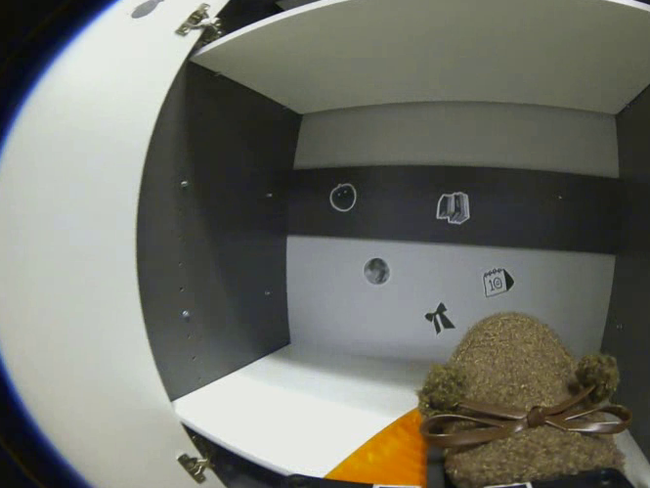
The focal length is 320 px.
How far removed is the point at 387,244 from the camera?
429 millimetres

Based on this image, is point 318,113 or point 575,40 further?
point 318,113

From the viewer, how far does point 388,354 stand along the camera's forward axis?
0.43 metres

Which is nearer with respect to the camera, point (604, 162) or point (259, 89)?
point (604, 162)

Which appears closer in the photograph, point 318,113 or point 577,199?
point 577,199

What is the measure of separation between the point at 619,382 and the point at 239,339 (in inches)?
19.63

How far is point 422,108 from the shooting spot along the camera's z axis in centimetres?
40.7

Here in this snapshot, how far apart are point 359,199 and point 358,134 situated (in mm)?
118

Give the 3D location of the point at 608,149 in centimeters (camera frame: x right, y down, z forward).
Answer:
(35.6, -16.0, 26.9)

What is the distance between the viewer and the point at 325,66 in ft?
1.10

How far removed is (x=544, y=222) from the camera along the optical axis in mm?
320

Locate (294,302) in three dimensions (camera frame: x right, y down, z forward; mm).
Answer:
(-54, 108, 515)

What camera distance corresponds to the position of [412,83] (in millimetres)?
354

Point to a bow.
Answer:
[534,418]

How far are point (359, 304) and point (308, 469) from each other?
285 mm

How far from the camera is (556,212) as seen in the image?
0.31 metres

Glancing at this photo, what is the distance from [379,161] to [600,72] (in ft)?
1.07

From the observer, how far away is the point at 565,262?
30.5cm
